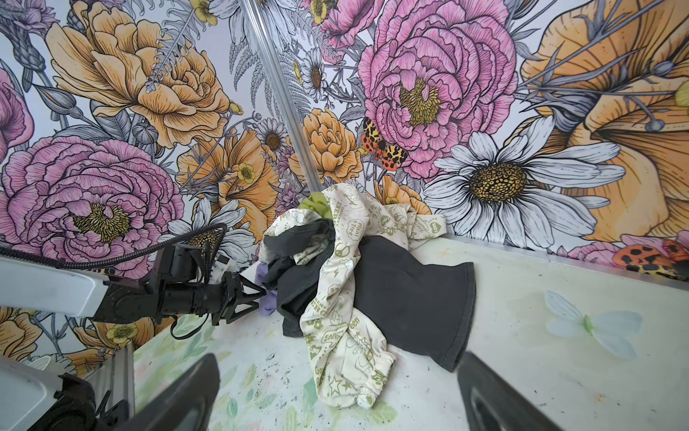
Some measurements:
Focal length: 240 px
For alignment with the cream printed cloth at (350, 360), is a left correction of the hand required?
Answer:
No.
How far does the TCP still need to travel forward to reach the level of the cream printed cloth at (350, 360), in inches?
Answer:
About 7.8 inches.
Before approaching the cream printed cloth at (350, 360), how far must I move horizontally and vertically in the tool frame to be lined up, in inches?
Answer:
Right 1.0 inches; down 10.6 inches.
